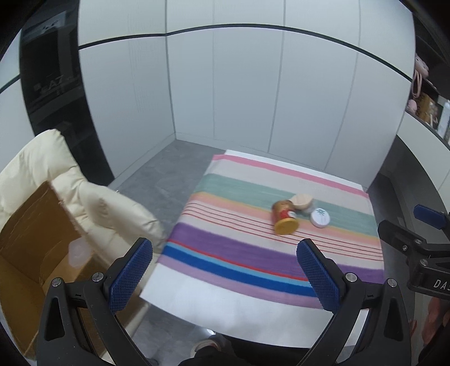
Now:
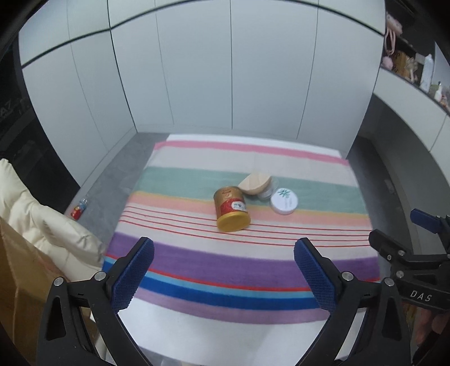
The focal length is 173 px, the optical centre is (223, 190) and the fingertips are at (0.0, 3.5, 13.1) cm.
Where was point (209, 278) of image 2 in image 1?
[267, 268]
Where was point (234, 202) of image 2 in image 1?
[290, 211]
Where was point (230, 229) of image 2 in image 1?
[282, 233]
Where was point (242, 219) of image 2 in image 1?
[294, 225]
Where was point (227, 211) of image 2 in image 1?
[285, 217]
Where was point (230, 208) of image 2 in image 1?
[287, 215]
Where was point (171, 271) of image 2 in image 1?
[235, 259]
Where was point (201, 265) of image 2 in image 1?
[260, 258]
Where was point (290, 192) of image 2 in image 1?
[325, 212]
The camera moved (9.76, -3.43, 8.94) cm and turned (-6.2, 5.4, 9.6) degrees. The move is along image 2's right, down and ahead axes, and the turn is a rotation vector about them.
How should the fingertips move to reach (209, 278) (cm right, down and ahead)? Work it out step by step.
Same point in image 1: (267, 268)
Lens distortion: too large to triangulate
Depth: about 25.2 cm
Right of the camera: about -2.3 cm
Down from the camera: about 14.2 cm
Offset = (right, down, depth) - fingertips = (-2.3, 14.2, 25.2) - (0.0, 3.5, 13.1) = (-2.3, 10.7, 12.1) cm
Between the fingers? no
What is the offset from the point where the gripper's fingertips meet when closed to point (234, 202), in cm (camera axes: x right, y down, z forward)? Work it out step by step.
Same point in image 1: (290, 211)
Lens distortion: too large to triangulate
Depth: about 28.1 cm
Right of the camera = (x - centre x) * depth / focal length = (234 - 223) * 28.1 / 173 = 1.8 cm
Down from the camera = (y - centre y) * depth / focal length = (202 - 190) * 28.1 / 173 = 1.9 cm
Offset = (right, down, depth) - fingertips = (1.8, 1.9, 28.1) - (0.0, 3.5, 13.1) = (1.8, -1.6, 15.0) cm
Between the fingers? no
